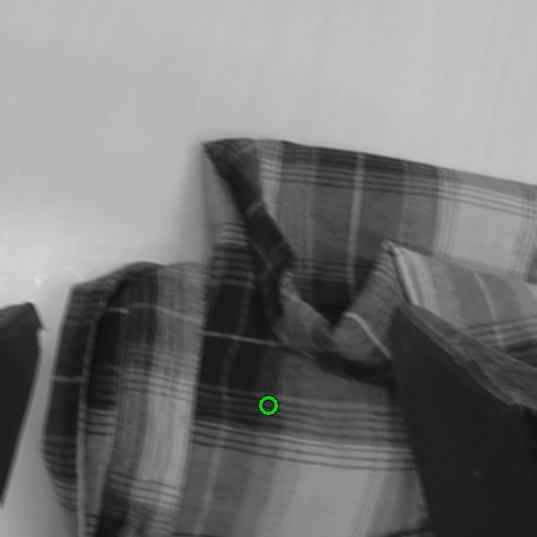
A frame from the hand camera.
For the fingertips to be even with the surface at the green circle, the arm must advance 1.4 inches.
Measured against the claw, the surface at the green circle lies right.
